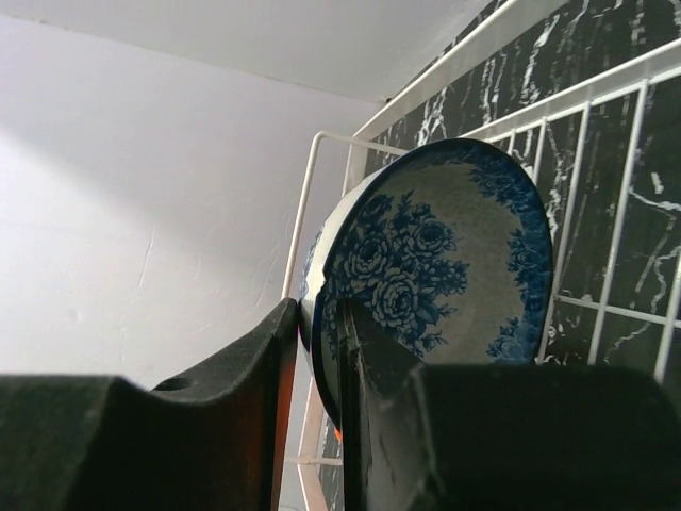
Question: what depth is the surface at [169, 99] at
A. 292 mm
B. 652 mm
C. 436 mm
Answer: B

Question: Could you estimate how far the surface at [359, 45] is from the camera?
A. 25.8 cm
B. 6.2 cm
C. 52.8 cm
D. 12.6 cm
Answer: C

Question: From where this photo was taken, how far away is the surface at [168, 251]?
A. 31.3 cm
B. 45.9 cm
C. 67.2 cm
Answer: C

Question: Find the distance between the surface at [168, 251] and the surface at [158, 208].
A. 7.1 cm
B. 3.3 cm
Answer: A

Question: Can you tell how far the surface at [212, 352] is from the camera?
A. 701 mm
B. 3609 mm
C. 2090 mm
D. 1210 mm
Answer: A

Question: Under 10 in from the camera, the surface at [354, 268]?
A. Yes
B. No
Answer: A

